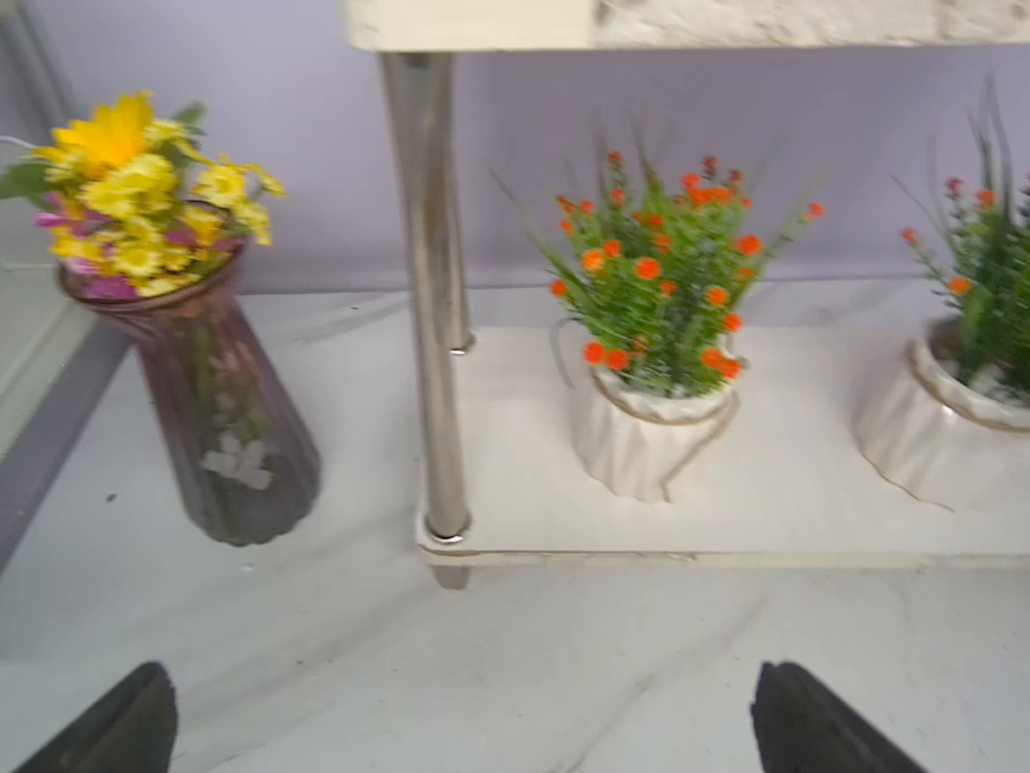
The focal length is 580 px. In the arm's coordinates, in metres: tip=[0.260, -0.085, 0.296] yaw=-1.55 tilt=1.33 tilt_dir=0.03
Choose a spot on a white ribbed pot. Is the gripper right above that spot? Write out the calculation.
White ribbed pot: pixel (642, 436)
Where the gripper would land: below the image
Offset right in the image ~ 0.096 m
Offset up in the image ~ 0.195 m
Image right, in the arm's axes = (cos(yaw), sin(yaw)) = (cos(-1.55), sin(-1.55)) = (0.021, -1.000)
Image up, in the arm's axes = (-sin(yaw), cos(yaw)) = (1.000, 0.021)
Move = offset right * image right + offset up * image up = 0.096 * (0.021, -1.000) + 0.195 * (1.000, 0.021) = (0.197, -0.092) m
New position = tip + move = (0.260, -0.085) + (0.197, -0.092) = (0.457, -0.177) m
Length of the move = sqrt(0.197**2 + (-0.092)**2) = 0.217 m
Lined up (within 0.02 m)? 0.217 >= 0.02, so no
